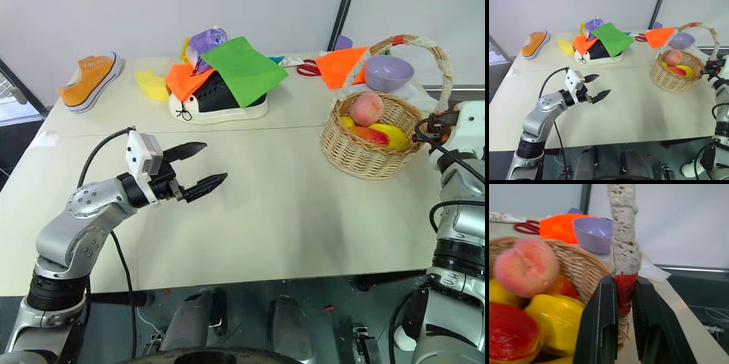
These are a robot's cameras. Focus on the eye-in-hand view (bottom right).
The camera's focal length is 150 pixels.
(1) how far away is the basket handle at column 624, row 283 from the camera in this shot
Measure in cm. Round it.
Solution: 8 cm.
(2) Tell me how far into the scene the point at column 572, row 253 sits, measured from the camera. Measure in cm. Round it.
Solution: 22 cm.
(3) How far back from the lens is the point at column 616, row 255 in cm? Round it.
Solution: 8 cm.
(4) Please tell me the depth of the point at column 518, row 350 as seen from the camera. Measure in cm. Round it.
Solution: 11 cm.
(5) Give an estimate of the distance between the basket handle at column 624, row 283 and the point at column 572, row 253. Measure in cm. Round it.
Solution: 16 cm.
